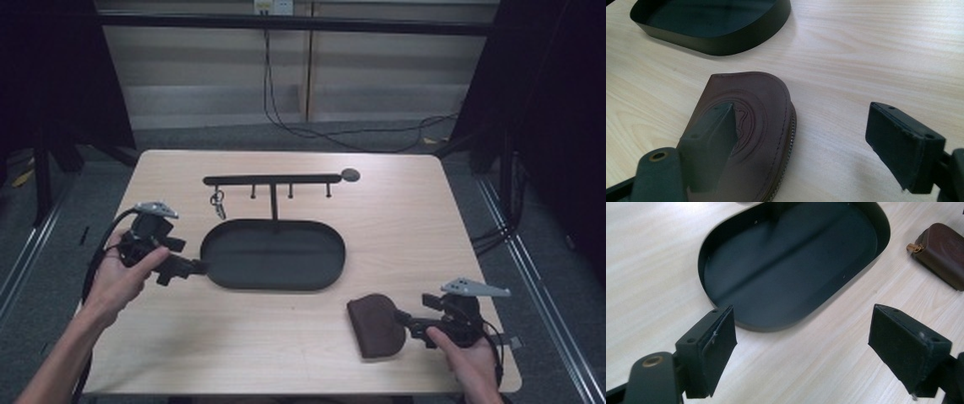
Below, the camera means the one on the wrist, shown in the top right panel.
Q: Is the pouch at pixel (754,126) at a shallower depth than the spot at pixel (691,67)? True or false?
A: True.
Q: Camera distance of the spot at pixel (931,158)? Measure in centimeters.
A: Roughly 6.4 cm.
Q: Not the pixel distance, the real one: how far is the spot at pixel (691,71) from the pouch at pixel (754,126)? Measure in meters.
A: Roughly 0.148 m.
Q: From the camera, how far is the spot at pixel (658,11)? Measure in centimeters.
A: Roughly 35.0 cm.
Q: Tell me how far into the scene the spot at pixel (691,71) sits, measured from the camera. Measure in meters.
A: Roughly 0.230 m.
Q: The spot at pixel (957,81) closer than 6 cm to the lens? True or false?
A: False.
